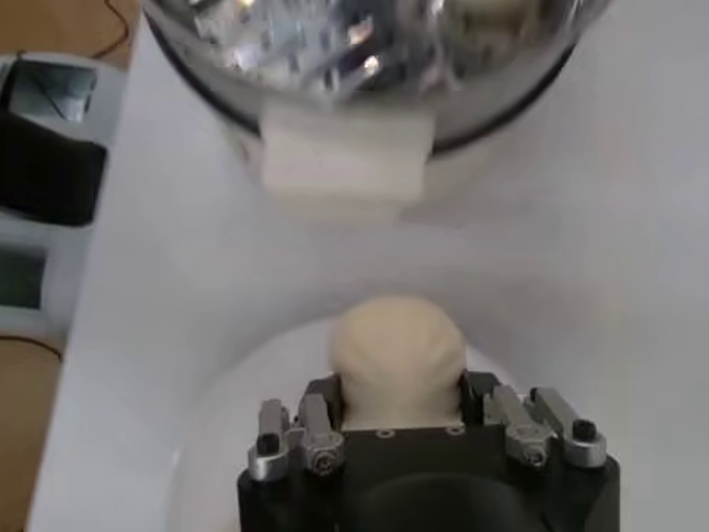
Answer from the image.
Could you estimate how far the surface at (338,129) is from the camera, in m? 0.236 m
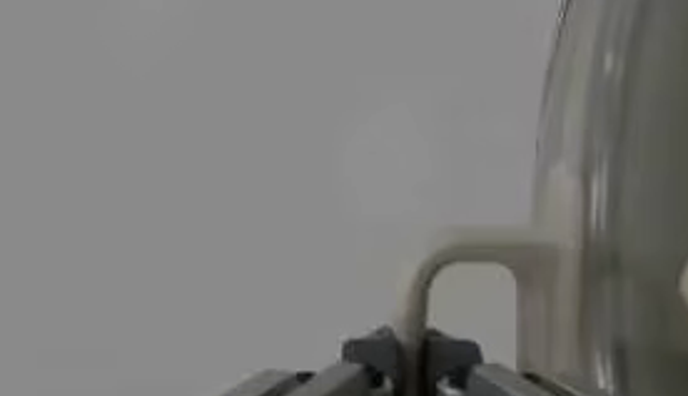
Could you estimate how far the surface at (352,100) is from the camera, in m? 0.544 m
